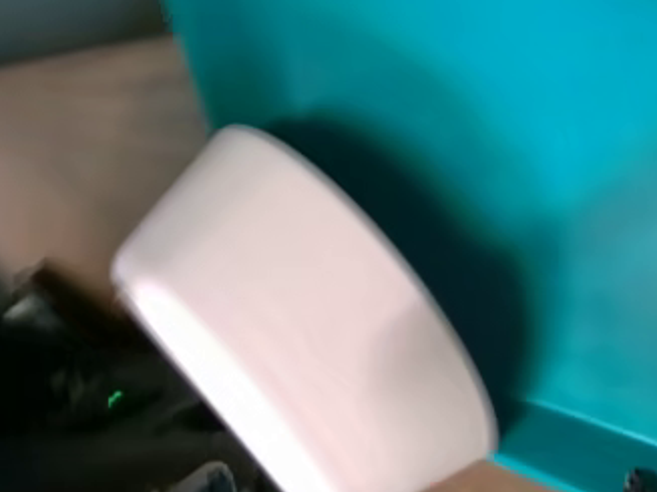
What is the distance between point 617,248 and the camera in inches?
5.63

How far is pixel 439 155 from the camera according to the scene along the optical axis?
0.171 m

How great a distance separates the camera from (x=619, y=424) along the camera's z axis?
165 mm

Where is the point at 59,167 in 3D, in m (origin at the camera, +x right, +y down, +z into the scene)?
(-0.141, -0.042, 0.373)

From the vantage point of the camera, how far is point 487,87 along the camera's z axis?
0.493 feet

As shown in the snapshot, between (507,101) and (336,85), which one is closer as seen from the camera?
(507,101)

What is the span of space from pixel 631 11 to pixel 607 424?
10.8cm

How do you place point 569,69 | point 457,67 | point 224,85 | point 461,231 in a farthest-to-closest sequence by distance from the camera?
point 224,85, point 461,231, point 457,67, point 569,69

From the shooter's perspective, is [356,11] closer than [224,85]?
Yes

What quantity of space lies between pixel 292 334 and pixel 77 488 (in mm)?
70

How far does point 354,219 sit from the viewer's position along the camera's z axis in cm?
13.9

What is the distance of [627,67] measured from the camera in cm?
12.4

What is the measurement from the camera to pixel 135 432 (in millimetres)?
181

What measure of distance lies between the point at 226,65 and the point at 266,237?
85 mm

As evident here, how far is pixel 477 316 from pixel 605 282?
1.82 inches

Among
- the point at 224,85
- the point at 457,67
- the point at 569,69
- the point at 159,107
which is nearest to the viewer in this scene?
the point at 569,69

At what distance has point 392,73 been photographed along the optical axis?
0.170 m

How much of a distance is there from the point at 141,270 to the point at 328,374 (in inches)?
1.93

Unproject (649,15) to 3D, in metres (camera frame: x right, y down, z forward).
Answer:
(0.061, -0.044, 0.116)

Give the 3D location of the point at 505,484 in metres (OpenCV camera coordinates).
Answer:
(0.061, 0.082, 0.216)

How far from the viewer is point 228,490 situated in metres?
0.094

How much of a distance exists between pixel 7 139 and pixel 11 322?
23.6 cm

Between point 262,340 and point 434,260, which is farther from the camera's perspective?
point 434,260
